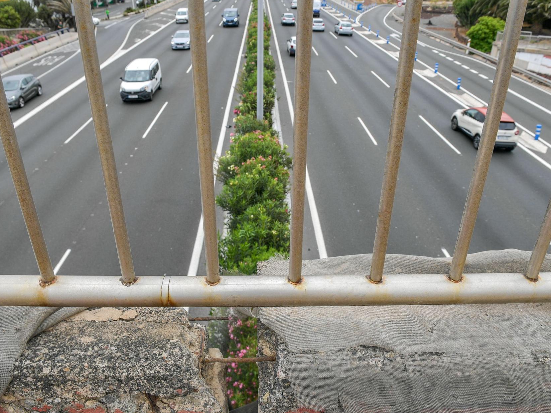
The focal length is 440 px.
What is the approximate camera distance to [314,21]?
43145mm

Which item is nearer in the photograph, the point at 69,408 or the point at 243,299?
the point at 243,299

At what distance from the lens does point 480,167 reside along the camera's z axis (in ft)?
5.78

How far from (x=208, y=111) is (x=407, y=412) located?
6.34 ft

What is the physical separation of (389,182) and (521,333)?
4.55 feet

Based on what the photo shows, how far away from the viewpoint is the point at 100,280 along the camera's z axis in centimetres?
201

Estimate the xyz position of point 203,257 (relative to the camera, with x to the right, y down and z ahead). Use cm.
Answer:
(-193, 137, 1180)

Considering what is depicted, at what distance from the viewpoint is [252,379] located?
5535 mm

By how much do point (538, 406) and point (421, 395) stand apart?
2.18 feet

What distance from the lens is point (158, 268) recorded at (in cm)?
1129

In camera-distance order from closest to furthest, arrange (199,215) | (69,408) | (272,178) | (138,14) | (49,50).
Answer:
(69,408) < (272,178) < (199,215) < (49,50) < (138,14)

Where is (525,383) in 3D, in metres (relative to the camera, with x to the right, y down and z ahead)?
(1.33, 0.95, 2.36)

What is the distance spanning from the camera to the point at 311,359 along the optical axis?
2317 mm

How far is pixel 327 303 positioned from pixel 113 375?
1.18m

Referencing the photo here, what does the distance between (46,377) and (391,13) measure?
215ft

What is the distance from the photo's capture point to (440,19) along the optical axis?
2119 inches

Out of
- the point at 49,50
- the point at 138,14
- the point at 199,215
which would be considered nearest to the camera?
the point at 199,215

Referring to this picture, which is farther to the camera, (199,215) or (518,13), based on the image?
(199,215)

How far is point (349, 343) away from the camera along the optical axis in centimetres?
238

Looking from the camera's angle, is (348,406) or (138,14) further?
(138,14)

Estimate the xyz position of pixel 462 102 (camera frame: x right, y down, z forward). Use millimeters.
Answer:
(10539, -5853, 25080)

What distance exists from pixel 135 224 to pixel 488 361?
12134mm

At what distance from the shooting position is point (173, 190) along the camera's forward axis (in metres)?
15.4
